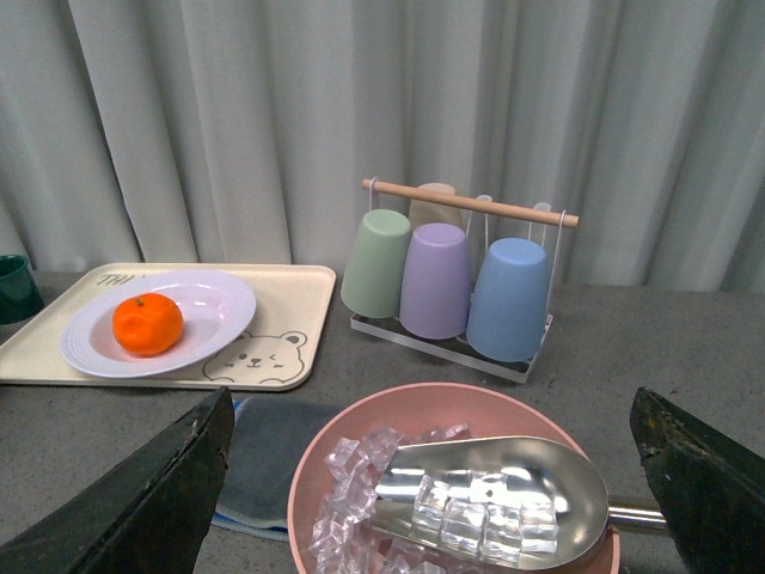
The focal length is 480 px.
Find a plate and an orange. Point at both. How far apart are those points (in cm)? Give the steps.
Plate: pixel (216, 301), depth ≈ 65.1 cm
Orange: pixel (147, 322), depth ≈ 53.1 cm
Offset across the image ≈ 4.2 cm
Depth offset = 65.1 − 53.1 = 12.0 cm
Distance = √(offset across the image² + depth offset²) = √(4.2² + 12.0²) = 12.7 cm
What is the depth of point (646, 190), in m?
0.649
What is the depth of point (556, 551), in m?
0.273
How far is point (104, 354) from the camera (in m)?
0.538
